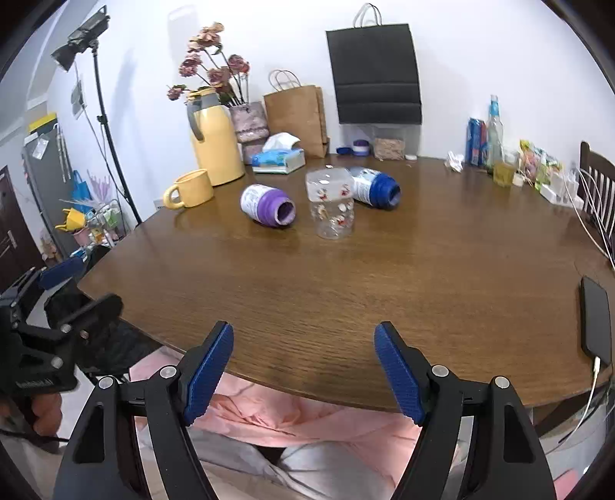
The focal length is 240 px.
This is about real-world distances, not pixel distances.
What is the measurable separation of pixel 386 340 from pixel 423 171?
60.9cm

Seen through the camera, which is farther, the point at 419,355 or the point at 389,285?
the point at 389,285

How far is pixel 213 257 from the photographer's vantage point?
35.1cm

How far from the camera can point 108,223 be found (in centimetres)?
136.0

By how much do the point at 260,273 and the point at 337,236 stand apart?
12.2 cm

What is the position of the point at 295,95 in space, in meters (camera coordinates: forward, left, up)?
(0.655, 0.031, 0.555)

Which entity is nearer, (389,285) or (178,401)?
(178,401)

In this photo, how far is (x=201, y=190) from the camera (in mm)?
547

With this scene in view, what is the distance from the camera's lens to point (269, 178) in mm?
635

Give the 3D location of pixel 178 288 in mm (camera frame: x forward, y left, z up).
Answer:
(302, 179, -39)

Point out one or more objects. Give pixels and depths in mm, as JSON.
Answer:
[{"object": "wooden table", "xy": [346, 292], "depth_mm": 257}]

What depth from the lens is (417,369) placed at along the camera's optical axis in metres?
0.073

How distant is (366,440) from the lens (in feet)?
0.607

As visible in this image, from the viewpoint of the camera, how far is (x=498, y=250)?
269 mm

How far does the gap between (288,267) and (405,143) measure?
0.673 meters

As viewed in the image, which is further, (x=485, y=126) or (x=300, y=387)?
(x=485, y=126)

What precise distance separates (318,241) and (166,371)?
0.958 ft

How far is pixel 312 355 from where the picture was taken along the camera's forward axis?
0.201 metres
